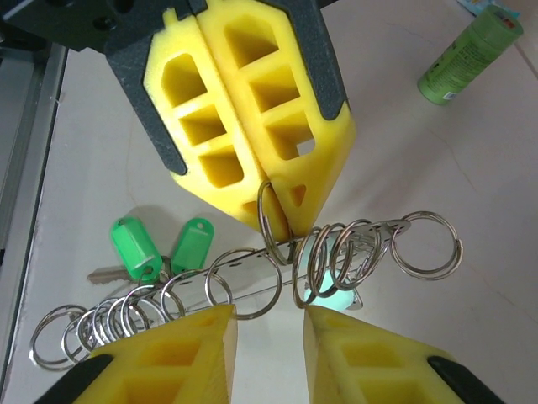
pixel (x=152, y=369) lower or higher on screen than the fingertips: Lower
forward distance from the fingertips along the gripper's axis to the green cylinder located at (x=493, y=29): 32.2 cm
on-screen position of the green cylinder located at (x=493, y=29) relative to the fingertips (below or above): Above
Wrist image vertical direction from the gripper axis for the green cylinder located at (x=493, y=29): Up
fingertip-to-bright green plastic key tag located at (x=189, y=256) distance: 14.3 cm
